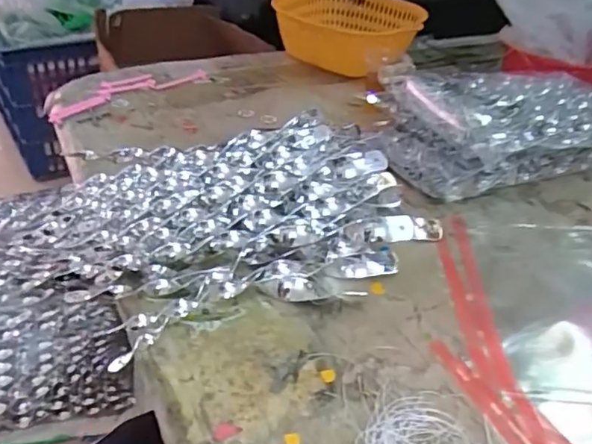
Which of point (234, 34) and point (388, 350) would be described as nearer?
point (388, 350)

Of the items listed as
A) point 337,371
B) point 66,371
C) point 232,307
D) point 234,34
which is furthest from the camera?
point 234,34

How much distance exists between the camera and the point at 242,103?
0.811 m

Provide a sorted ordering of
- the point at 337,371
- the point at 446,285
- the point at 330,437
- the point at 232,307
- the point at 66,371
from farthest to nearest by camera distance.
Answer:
the point at 66,371 > the point at 446,285 > the point at 232,307 > the point at 337,371 > the point at 330,437

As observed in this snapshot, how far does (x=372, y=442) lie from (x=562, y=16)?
2.484 feet

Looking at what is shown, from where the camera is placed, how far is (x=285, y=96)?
0.843 m

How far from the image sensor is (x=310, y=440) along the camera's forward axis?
1.251 ft

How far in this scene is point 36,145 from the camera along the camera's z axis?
1674 mm

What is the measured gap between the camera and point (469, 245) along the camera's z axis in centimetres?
58.6

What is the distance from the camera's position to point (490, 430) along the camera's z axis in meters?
0.401

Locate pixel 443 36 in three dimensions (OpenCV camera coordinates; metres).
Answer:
(0.311, -0.391, 1.187)

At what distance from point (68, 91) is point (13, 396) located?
429 millimetres

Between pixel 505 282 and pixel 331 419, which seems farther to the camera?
pixel 505 282

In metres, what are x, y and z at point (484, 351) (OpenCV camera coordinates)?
(0.156, 0.108, 0.462)

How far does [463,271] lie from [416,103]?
236mm

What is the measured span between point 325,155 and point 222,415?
27.8 cm

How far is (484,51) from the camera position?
1.128 m

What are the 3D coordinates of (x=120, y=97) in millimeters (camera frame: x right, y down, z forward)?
(-245, -174, 775)

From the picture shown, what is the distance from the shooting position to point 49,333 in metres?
0.815

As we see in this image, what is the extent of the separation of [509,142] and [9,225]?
0.833 metres

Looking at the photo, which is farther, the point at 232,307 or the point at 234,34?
the point at 234,34

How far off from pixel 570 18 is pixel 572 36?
0.039m

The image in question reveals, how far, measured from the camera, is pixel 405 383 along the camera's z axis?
0.429 meters
